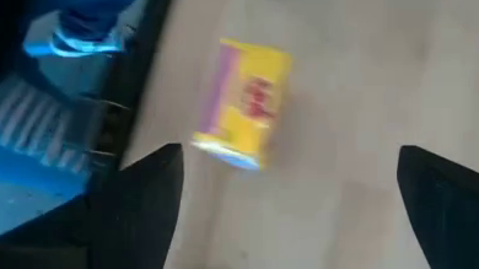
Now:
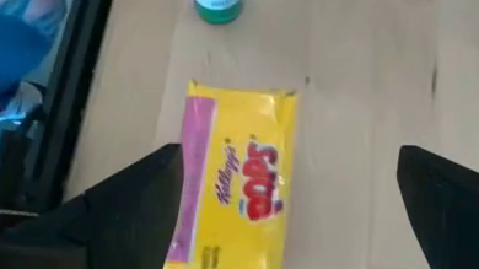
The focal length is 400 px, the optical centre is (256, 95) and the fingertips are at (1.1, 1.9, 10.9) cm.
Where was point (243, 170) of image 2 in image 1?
[249, 91]
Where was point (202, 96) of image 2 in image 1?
[233, 46]
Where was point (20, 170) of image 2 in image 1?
[119, 75]
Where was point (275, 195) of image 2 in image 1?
[266, 108]
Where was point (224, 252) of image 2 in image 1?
[233, 133]
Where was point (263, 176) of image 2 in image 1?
[261, 96]
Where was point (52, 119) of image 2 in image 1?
[139, 46]
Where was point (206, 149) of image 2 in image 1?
[231, 76]
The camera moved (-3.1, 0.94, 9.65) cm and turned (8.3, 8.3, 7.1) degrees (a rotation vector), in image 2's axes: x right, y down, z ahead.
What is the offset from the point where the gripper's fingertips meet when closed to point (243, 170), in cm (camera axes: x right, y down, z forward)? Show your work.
In image 1: (249, 91)
Lens distortion: small
Corrected for the turn = (249, 91) rotated by (-8.3, -8.3, -7.1) degrees = (193, 154)
Shift in x = 193 - 243 = -50 px
Pixels from centre = 193 - 256 = -63 px
Depth = (focal length * move right - pixels from centre * move ahead) / shift = (400 * (-3.1) - (-63) * 9.65) / (-50) = (-1240 - (-607.95)) / (-50) = -632.05 / (-50) = 12.6 cm
Right of the camera = (x - centre x) * depth / focal length = (243 - 256) * 12.6 / 400 = -0.4 cm
Down from the camera = (y - centre y) * depth / focal length = (170 - 95) * 12.6 / 400 = 2.4 cm
Offset = (right, down, depth) - fingertips = (-0.4, 2.4, 12.6) - (1.1, 1.9, 10.9) = (-1.5, 0.5, 1.7) cm
Between the fingers? maybe
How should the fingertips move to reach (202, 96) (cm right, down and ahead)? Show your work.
In image 1: (233, 46)
Lens distortion: small
Corrected for the turn = (233, 46) rotated by (-8.3, -8.3, -7.1) degrees = (172, 111)
Shift in x = 172 - 202 = -30 px
Pixels from centre = 172 - 256 = -84 px
Depth = (focal length * move right - pixels from centre * move ahead) / shift = (400 * (-3.1) - (-84) * 9.65) / (-30) = (-1240 - (-810.6)) / (-30) = -429.4 / (-30) = 14.3 cm
Right of the camera = (x - centre x) * depth / focal length = (202 - 256) * 14.3 / 400 = -1.9 cm
Down from the camera = (y - centre y) * depth / focal length = (96 - 95) * 14.3 / 400 = 0.0 cm
Offset = (right, down, depth) - fingertips = (-1.9, 0.0, 14.3) - (1.1, 1.9, 10.9) = (-3.0, -1.9, 3.4) cm
Between the fingers? no
